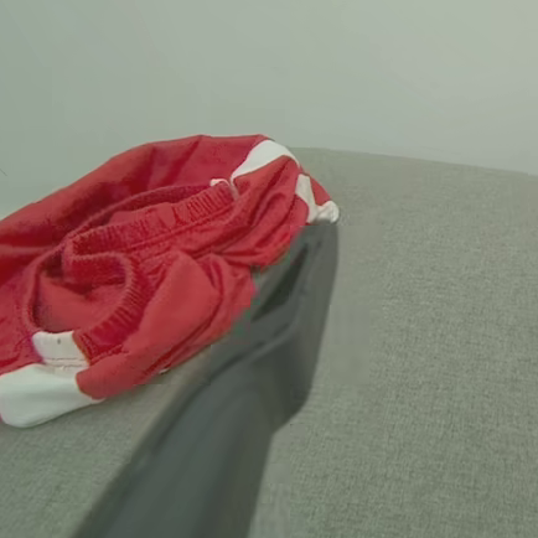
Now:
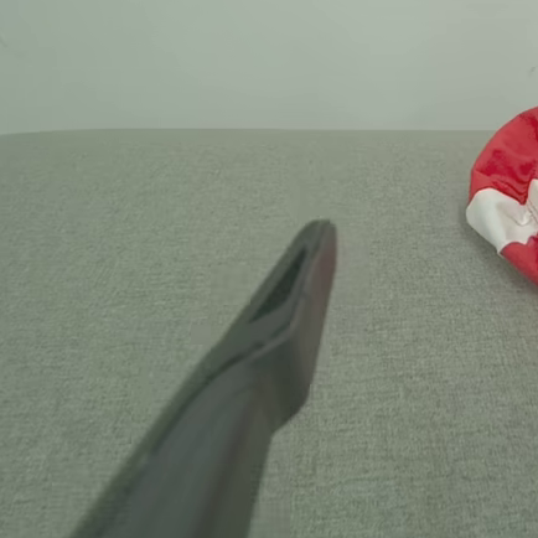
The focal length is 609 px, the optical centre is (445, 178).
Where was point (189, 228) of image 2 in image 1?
[440, 245]
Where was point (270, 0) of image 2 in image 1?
[497, 50]
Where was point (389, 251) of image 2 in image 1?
out of view
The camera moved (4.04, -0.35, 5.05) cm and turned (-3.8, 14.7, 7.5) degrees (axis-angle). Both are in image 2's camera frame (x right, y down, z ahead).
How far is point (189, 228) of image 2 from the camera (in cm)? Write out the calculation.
In image 1: (440, 245)
Lens distortion: small
Without the rotation = (440, 245) rotated by (3.8, -14.7, -7.5) degrees = (287, 216)
Parallax in x = 287 - 189 = 98 px
Pixels from centre = 287 - 445 = -158 px
Depth = (focal length * move right - pixels from centre * move ahead) / parallax = (609 * 4.04 - (-158) * 5.05) / 98 = (2460.36 - (-797.9)) / 98 = 3258.26 / 98 = 33.2 cm
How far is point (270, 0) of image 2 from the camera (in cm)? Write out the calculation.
In image 1: (497, 50)
Lens distortion: small
Without the rotation = (497, 50) rotated by (3.8, -14.7, -7.5) degrees = (319, 9)
Parallax in x = 319 - 270 = 49 px
Pixels from centre = 319 - 445 = -126 px
Depth = (focal length * move right - pixels from centre * move ahead) / parallax = (609 * 4.04 - (-126) * 5.05) / 49 = (2460.36 - (-636.3)) / 49 = 3096.66 / 49 = 63.2 cm
